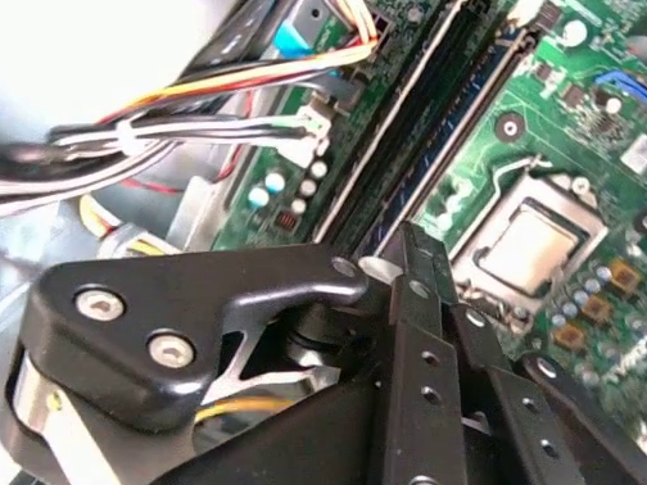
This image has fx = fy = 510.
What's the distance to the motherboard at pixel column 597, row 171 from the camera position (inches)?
It's about 8.2 in away.

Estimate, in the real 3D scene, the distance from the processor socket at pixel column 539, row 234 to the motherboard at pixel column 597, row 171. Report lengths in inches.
Somewhere around 1.3 in.

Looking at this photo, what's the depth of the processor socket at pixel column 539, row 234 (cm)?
The camera is 21.5 cm from the processor socket at pixel column 539, row 234.

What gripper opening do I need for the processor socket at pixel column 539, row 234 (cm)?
Around 5.7 cm, I'd say.

